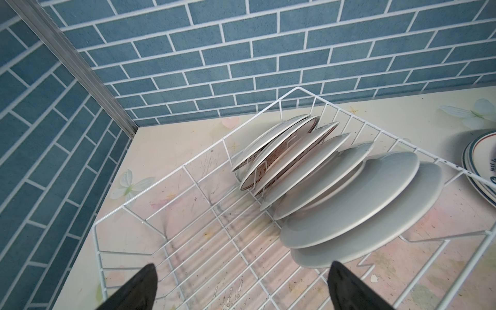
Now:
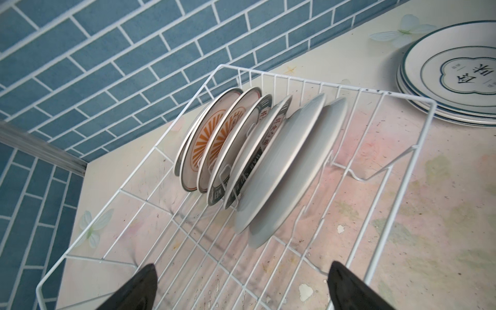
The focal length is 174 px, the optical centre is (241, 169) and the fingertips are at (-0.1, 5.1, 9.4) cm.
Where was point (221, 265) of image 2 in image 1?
[251, 268]
